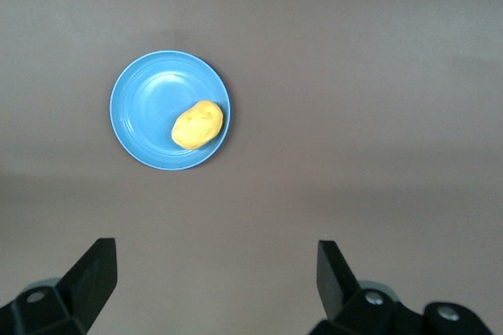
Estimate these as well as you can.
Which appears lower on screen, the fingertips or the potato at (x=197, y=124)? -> The fingertips.
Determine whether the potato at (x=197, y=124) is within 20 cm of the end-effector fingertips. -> No.
